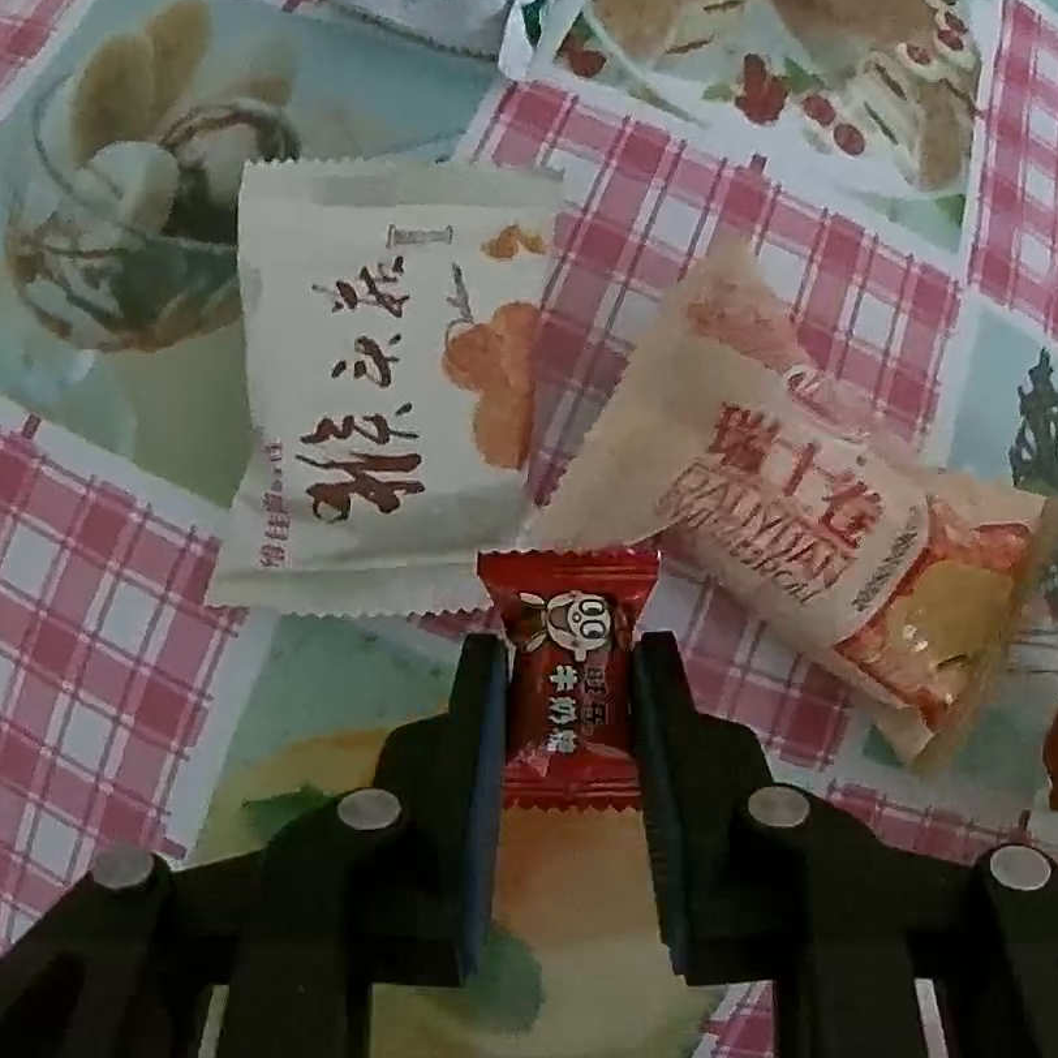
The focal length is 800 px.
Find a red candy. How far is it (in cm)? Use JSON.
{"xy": [573, 606], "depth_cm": 11.5}
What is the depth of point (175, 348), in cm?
14.8
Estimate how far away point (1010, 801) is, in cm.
15.6
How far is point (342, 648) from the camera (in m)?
0.142
